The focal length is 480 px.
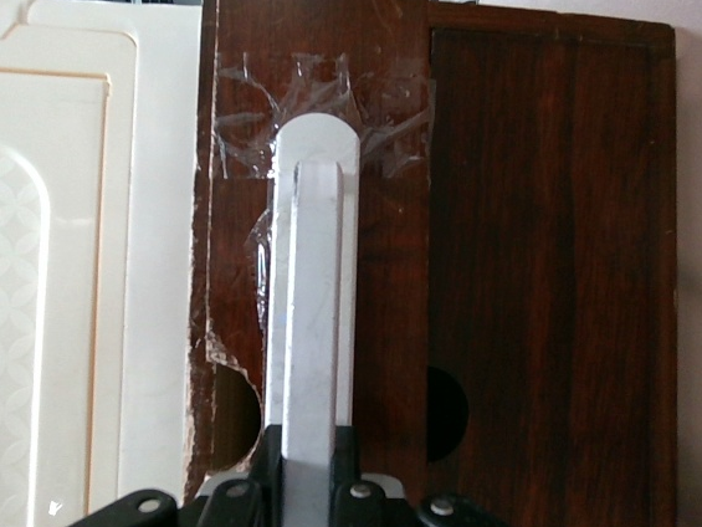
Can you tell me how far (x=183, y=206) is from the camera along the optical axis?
0.657 ft

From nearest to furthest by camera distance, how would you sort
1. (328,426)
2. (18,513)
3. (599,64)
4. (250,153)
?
(328,426), (250,153), (18,513), (599,64)

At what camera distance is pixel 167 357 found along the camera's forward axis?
197 mm

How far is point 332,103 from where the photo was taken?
0.17 meters

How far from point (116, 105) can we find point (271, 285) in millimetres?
114

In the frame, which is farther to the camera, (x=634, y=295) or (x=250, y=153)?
(x=634, y=295)

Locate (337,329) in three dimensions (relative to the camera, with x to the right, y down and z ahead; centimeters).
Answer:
(-0.4, 1.9, 13.7)

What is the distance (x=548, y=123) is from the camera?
0.692 ft

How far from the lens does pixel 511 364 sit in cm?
20.3

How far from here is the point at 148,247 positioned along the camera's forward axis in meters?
0.20

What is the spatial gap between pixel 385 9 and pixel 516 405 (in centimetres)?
16.5

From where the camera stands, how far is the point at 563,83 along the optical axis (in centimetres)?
21.3

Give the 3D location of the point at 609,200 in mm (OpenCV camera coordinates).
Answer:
(113, -27, 212)

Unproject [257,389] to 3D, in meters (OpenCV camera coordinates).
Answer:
(-0.033, 0.045, 0.169)

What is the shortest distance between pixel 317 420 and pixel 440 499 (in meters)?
0.04

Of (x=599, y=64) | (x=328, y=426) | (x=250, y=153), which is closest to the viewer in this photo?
(x=328, y=426)

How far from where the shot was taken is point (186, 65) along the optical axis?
20.3 cm

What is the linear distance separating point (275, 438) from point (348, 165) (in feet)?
0.29

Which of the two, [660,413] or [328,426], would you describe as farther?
[660,413]

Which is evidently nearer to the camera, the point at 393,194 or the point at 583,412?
the point at 393,194

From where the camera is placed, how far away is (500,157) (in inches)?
8.18

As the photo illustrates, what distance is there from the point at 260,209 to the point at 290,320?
51 millimetres

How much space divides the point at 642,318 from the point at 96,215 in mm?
238
